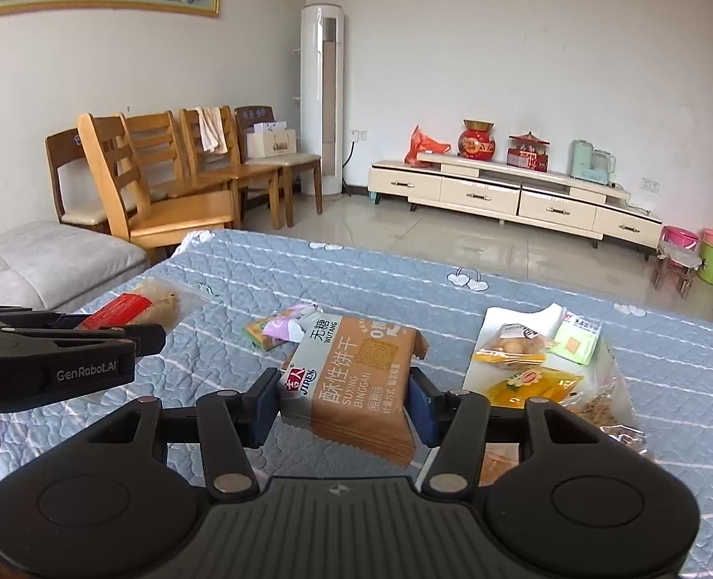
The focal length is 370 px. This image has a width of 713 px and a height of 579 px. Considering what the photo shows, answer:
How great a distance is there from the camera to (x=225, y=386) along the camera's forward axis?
37.1cm

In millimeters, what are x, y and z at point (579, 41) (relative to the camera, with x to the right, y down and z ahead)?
(1663, -1819, 1871)

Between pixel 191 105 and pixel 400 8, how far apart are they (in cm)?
181.2

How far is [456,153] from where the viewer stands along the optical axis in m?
2.696

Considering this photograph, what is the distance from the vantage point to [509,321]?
46.3 cm

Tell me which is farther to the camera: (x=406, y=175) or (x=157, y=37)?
(x=406, y=175)

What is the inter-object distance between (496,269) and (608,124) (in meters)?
1.558

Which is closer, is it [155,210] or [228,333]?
[228,333]

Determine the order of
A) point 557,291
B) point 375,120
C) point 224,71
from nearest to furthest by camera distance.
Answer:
point 557,291
point 224,71
point 375,120

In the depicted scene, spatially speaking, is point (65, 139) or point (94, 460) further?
point (65, 139)

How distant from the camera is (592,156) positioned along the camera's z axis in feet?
7.035

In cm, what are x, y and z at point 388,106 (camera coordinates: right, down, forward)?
(27.2, -150.7, 275.7)

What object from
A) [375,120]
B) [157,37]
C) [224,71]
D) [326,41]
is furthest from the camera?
[375,120]

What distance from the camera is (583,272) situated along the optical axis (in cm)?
196.9

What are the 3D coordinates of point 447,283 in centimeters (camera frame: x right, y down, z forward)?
(15.0, -1.1, 59.8)

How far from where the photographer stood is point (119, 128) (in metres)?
1.136

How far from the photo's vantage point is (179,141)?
1.892 meters

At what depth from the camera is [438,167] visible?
8.908 feet

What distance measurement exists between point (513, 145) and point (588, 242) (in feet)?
3.109

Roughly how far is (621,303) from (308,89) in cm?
282.5

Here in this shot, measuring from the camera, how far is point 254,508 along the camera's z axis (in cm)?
5.1

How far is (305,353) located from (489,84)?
2899mm

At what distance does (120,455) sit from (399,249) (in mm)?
2146
